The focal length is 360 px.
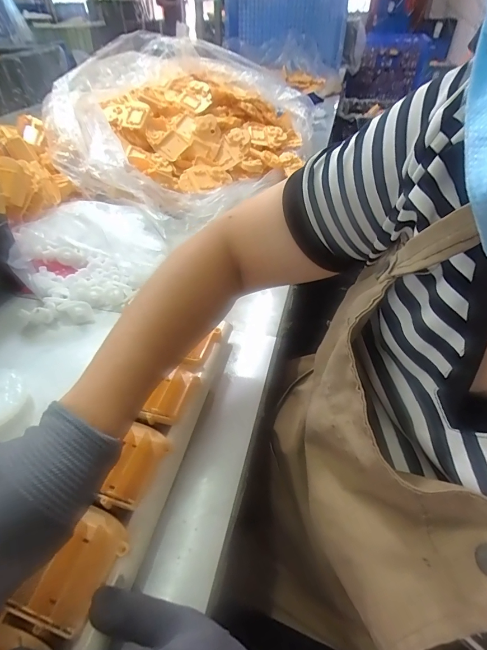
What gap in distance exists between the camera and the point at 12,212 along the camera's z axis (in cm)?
55.7

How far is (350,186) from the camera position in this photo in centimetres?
24.7

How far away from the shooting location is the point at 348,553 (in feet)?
0.761

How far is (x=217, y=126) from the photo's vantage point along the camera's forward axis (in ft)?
2.655

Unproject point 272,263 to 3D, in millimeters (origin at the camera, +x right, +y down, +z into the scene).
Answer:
(26, -54, 313)

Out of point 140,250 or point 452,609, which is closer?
point 452,609

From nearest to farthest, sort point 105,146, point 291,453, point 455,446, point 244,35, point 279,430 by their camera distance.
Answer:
point 455,446 → point 291,453 → point 279,430 → point 105,146 → point 244,35

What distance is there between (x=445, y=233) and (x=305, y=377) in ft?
0.952

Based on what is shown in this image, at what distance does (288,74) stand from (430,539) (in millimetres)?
1951

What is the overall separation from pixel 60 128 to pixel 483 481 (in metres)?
0.797

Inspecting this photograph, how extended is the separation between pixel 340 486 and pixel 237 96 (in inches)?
38.29

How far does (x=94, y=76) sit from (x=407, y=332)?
0.927m

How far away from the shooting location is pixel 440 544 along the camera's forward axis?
18.5 cm

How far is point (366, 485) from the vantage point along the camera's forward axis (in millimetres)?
236

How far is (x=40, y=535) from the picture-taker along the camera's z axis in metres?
0.193

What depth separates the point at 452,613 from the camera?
0.566 ft

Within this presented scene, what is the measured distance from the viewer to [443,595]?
7.00 inches

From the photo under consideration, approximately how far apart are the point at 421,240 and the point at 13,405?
15.28 inches

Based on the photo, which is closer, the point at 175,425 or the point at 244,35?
the point at 175,425

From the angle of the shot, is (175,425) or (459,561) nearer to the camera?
(459,561)

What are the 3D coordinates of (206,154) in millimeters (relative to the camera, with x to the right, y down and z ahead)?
(-82, -381, 798)

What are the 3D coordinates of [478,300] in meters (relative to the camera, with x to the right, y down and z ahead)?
(0.123, -0.013, 0.187)

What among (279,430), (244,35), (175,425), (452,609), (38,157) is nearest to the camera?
(452,609)
